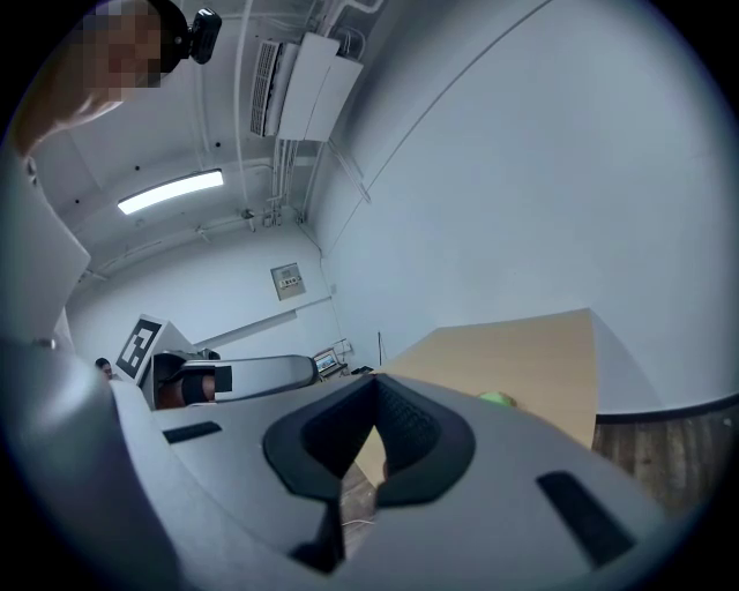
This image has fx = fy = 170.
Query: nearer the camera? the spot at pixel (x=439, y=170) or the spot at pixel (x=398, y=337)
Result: The spot at pixel (x=439, y=170).
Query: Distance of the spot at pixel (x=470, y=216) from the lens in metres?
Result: Roughly 0.83 m.
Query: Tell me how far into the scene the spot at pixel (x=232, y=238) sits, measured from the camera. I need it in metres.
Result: Roughly 2.33 m.
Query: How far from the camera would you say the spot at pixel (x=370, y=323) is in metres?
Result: Roughly 2.15 m.
